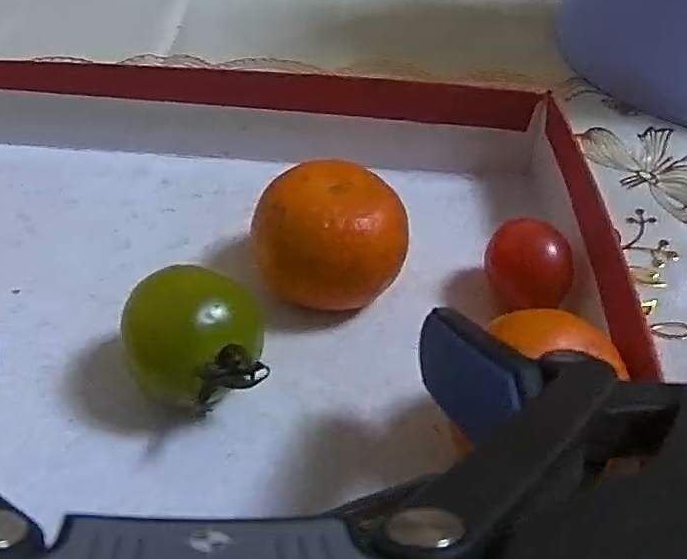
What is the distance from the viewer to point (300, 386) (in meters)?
0.189

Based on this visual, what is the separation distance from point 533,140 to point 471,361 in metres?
0.148

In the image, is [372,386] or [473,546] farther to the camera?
[372,386]

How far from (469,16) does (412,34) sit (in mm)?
42

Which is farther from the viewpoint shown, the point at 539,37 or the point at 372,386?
the point at 539,37

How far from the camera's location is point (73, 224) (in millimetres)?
229

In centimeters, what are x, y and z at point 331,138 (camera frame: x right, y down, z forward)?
(-0.4, -4.9, 25.4)

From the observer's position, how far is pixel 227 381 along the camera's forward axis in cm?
16.7

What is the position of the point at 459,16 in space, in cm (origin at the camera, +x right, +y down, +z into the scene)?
(6.5, -13.7, 37.8)

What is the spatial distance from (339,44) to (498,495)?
12.04 inches

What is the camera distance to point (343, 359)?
0.196 m

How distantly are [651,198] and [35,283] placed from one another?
0.214 meters

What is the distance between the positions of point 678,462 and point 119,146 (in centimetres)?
23.0

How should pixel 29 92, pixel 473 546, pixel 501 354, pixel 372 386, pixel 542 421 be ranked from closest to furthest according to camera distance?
pixel 473 546 → pixel 542 421 → pixel 501 354 → pixel 372 386 → pixel 29 92

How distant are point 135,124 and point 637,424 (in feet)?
0.695

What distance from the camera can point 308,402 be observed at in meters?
0.185

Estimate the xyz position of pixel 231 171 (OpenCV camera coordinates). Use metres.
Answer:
(-0.039, -0.037, 0.253)

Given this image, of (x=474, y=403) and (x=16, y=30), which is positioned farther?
(x=16, y=30)

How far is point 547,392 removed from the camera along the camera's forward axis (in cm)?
9.2

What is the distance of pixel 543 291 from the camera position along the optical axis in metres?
0.199

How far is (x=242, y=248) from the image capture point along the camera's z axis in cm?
22.6

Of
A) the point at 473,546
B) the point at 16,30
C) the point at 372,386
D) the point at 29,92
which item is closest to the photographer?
the point at 473,546

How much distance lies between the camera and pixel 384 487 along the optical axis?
16.9 centimetres
